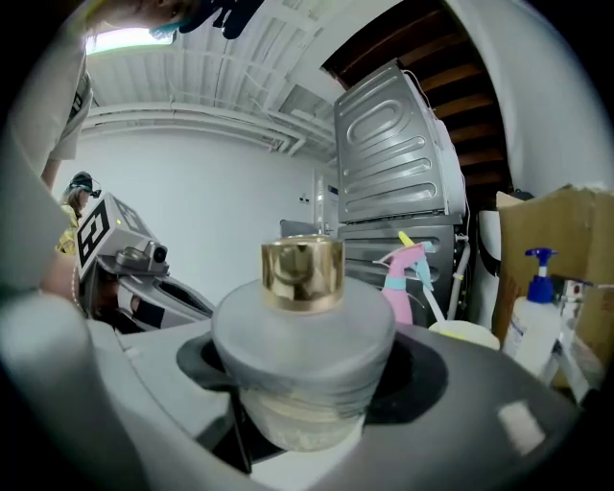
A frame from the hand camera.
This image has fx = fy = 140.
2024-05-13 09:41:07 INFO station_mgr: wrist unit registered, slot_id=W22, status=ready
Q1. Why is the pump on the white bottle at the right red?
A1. The pump on that white bottle is blue, not red.

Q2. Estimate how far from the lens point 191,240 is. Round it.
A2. The camera is 1.4 m from point 191,240.

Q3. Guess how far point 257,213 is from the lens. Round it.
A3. Somewhere near 1.9 m.

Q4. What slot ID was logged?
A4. The logged slot ID is W22.

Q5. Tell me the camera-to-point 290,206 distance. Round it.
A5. 2.2 m.

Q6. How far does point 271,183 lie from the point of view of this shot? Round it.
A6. Estimated at 2.0 m.

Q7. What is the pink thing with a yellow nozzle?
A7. A spray bottle

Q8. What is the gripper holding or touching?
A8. A frosted bottle with a gold cap

